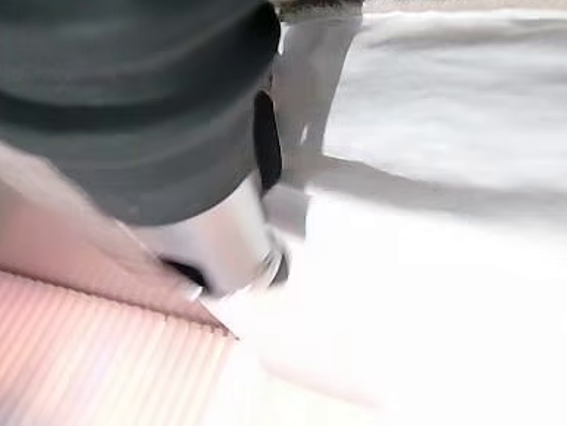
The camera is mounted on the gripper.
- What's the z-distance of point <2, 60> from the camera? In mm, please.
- 133 mm, roughly.
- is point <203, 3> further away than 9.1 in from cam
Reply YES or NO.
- NO
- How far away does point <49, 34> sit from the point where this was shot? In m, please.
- Depth: 0.122 m.
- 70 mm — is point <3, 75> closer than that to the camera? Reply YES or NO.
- NO
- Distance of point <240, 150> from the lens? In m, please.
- Roughly 0.187 m.
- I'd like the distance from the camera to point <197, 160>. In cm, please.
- It's about 17.9 cm away.
